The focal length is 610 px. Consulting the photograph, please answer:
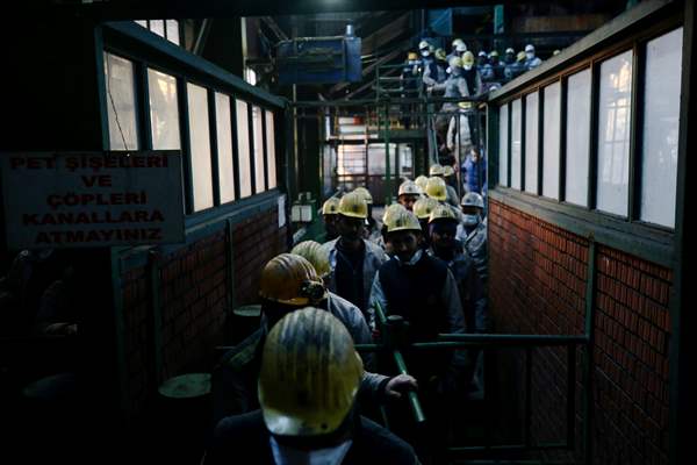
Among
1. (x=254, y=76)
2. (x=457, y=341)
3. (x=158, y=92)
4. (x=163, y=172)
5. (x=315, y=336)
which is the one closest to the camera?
(x=315, y=336)

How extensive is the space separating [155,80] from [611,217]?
374 centimetres

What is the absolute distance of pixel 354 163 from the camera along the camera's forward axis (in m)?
28.1

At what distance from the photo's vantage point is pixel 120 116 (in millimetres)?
4312

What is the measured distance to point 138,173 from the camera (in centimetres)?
357

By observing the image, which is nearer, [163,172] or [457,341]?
[163,172]

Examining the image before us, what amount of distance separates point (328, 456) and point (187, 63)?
4.51 meters

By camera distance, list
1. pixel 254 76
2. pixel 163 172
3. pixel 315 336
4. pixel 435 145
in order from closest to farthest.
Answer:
pixel 315 336, pixel 163 172, pixel 254 76, pixel 435 145

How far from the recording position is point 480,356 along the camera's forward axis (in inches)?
275

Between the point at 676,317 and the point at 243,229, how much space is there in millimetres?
5525

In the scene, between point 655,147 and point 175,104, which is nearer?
point 655,147

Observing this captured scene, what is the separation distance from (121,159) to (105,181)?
0.16m

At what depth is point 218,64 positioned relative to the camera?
462 inches

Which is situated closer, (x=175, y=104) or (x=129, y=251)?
(x=129, y=251)

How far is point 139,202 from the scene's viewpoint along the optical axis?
3584mm

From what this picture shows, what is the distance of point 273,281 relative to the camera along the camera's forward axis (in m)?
3.36

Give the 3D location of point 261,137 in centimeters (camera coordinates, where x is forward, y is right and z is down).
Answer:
(963, -137, -150)

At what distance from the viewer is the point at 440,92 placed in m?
20.7

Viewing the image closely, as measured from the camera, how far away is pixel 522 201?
22.3 feet

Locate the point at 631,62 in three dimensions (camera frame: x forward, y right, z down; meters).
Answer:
(4.03, 1.87, -1.12)

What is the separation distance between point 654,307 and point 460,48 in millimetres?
19713

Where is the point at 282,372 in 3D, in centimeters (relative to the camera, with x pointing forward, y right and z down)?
(183, -20, 42)

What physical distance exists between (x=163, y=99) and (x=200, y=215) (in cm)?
123
